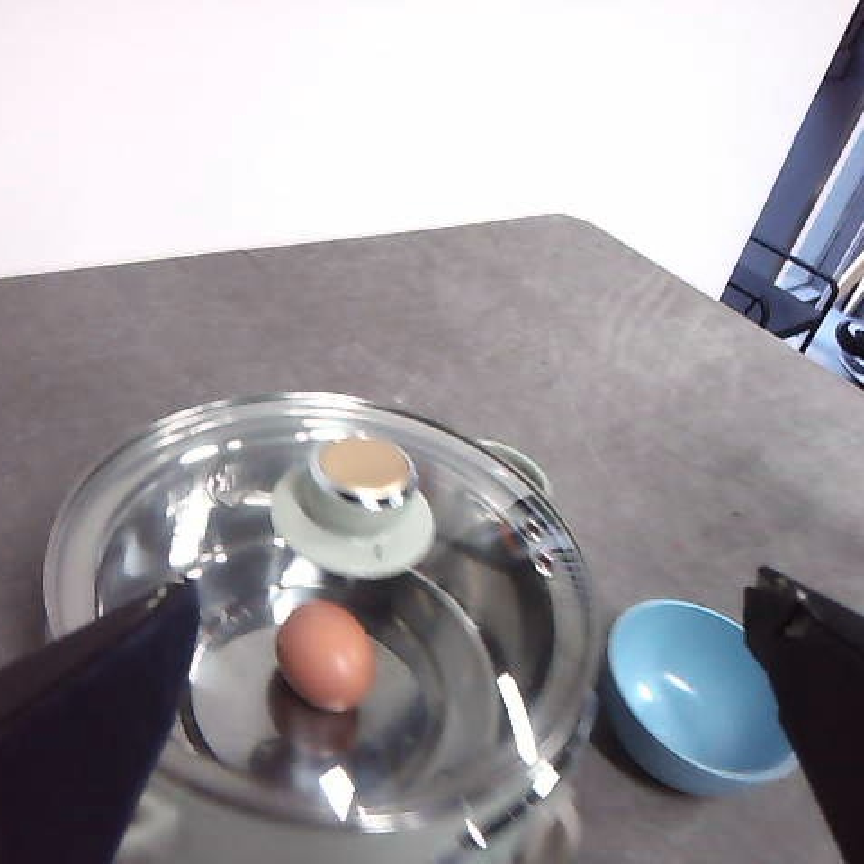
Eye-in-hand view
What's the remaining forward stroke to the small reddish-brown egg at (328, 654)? 0.215 m
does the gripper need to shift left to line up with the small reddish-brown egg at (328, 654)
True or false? true
